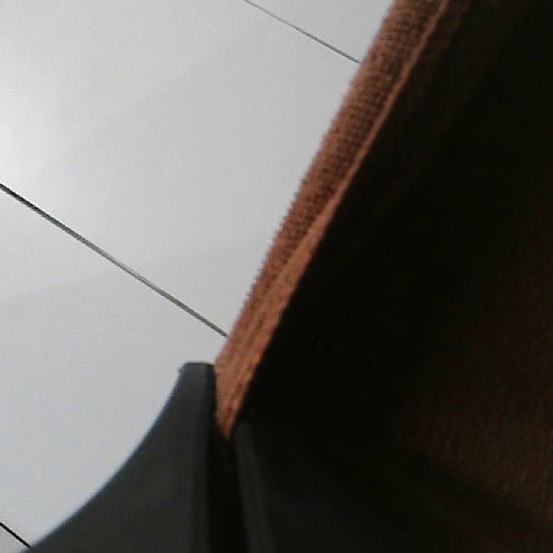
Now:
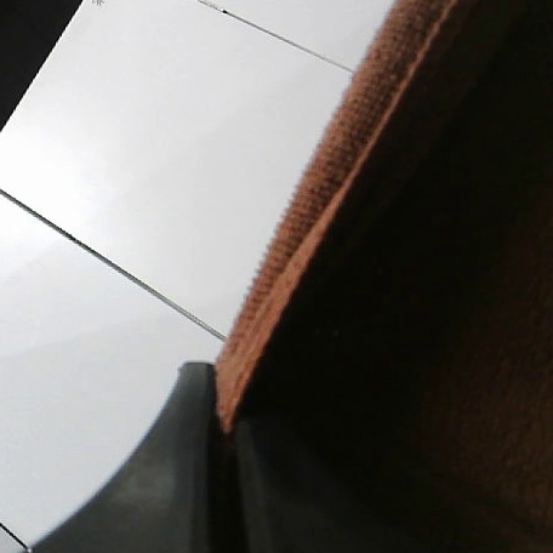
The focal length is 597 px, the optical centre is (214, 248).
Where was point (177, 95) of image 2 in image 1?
[126, 46]
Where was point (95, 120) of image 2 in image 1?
[38, 69]
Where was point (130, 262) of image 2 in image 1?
[77, 221]
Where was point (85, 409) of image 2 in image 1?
[31, 368]
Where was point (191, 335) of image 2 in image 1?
[139, 296]
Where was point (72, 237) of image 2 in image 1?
[14, 193]
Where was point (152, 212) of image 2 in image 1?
[99, 170]
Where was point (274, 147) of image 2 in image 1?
[227, 107]
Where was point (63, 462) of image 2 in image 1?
[9, 420]
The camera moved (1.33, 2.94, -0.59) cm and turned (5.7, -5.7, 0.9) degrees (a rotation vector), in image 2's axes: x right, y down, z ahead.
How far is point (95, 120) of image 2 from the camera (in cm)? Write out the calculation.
Match in image 1: (38, 69)
Lens distortion: small
With the camera's turn undone = (38, 69) rotated by (-5.7, 5.7, -0.9) degrees = (102, 138)
Shift in y = 138 − 120 = 18 px
Pixels from centre = 138 − 248 = -110 px
Depth = (focal length × move down − pixels from centre × move ahead) / shift = (597 × 2.94 − (-110) × (-0.59)) / 18 = (1755.18 − 64.9) / 18 = 1690.28 / 18 = 93.9 cm
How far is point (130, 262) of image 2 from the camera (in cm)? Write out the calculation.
Match in image 1: (77, 221)
Lens distortion: small
With the camera's turn undone = (77, 221) rotated by (-5.7, 5.7, -0.9) degrees = (138, 282)
Shift in y = 282 − 262 = 20 px
Pixels from centre = 282 − 248 = 34 px
Depth = (focal length × move down − pixels from centre × move ahead) / shift = (597 × 2.94 − 34 × (-0.59)) / 20 = (1755.18 − (-20.06)) / 20 = 1775.24 / 20 = 88.8 cm
